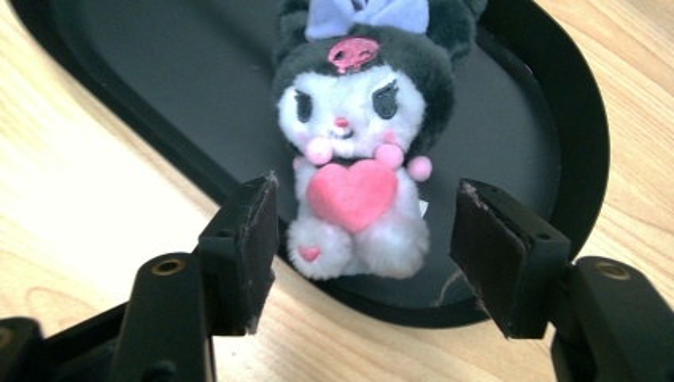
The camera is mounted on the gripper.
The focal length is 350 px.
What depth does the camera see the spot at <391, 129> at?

Estimated at 12.2 cm.

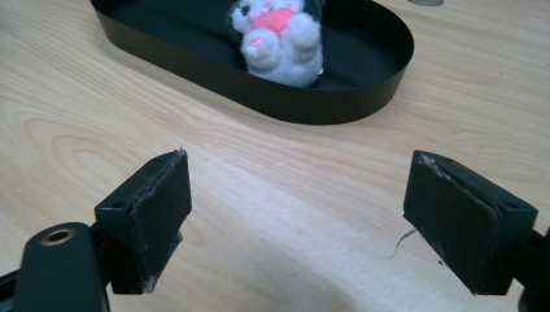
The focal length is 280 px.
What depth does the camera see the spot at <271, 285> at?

Estimated at 12.9 cm.

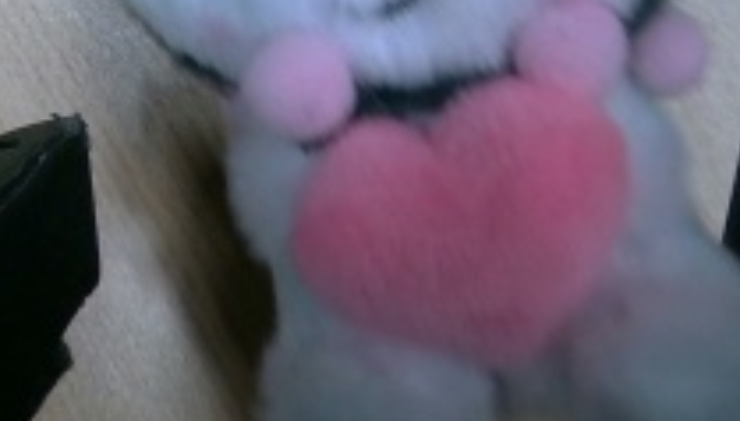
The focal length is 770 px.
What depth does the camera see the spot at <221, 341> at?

Estimated at 12.3 cm.

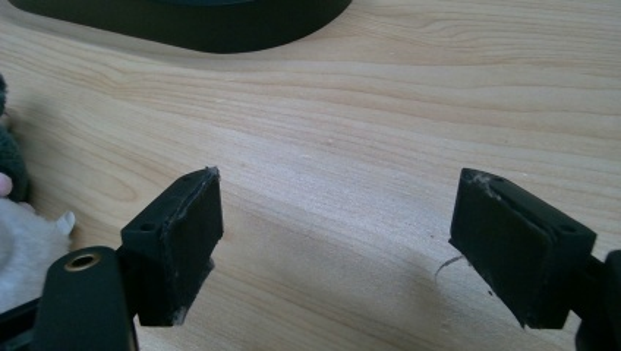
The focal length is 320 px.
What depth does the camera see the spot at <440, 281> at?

Estimated at 11.4 cm.

